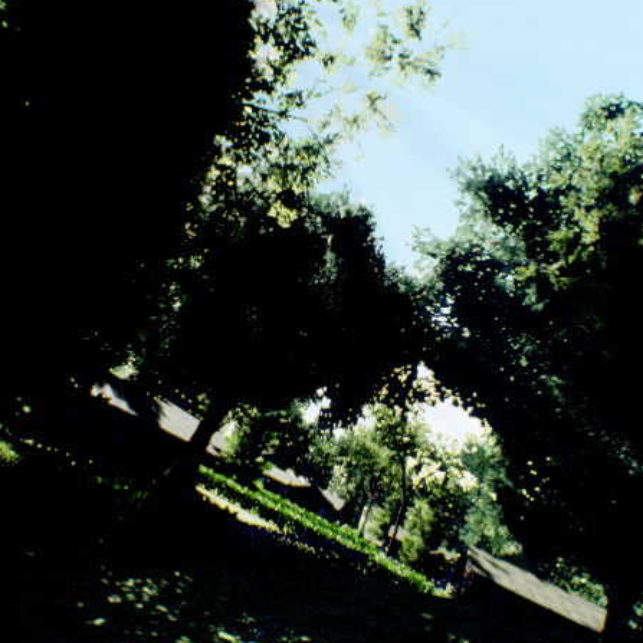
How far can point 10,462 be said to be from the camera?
9609mm

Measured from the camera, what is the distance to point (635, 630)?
57.6 feet

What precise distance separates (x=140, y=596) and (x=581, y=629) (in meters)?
45.1

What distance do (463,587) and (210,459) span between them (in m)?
36.1

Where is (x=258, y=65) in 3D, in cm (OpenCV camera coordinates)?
(-316, -1287, 2299)

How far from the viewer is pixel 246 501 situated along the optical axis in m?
48.5

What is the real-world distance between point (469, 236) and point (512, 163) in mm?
5388

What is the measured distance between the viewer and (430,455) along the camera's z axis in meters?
60.8

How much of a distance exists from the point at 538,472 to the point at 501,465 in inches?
239

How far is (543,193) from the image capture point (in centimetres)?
2731

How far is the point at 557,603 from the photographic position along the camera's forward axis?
139 feet

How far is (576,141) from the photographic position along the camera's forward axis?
29.9m

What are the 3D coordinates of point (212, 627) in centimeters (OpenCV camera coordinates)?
(-251, 706, 1067)

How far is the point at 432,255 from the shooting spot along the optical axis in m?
32.2

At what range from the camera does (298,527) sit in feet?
154

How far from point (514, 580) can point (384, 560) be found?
1458cm

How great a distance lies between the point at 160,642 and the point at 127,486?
6.41 metres

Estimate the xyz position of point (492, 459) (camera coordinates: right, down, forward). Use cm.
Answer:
(1518, 1222, 4091)
